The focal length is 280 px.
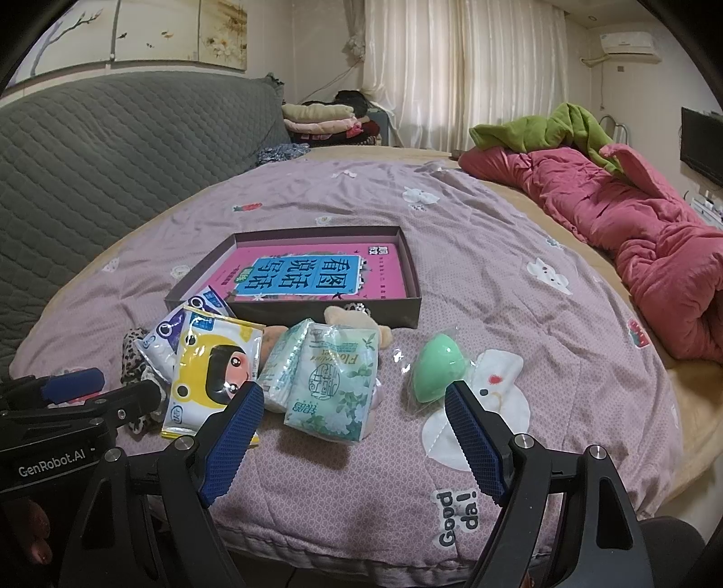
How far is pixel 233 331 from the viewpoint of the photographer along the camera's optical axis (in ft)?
0.733

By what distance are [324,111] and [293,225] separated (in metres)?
1.583

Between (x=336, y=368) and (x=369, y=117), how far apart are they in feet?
8.875

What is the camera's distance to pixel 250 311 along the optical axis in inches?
10.93

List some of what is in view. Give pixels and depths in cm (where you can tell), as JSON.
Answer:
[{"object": "pink duvet", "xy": [633, 235]}, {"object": "tan plush", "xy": [348, 317], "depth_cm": 23.0}, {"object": "bagged green sponge", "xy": [438, 371], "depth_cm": 20.3}, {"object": "tissue pack", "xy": [335, 385], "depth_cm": 17.3}, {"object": "green blanket", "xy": [542, 127], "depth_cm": 71.2}]

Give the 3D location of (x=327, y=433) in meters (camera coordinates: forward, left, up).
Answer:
(0.162, 0.018, -0.077)

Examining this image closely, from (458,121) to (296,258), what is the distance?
2.687 m

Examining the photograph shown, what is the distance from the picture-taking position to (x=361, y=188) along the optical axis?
689 mm

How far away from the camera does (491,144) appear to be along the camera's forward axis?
841 millimetres

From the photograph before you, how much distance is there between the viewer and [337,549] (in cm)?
13.6

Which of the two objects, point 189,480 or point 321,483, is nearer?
point 189,480

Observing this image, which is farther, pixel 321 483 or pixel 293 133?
pixel 293 133

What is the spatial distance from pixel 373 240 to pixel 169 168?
31.59 inches

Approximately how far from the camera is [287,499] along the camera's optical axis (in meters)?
0.155

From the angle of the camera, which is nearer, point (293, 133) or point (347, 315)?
point (347, 315)

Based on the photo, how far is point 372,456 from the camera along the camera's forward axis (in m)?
0.179

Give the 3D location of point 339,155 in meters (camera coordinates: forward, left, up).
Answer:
(1.288, 0.089, 0.801)

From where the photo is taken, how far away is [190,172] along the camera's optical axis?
0.811 metres
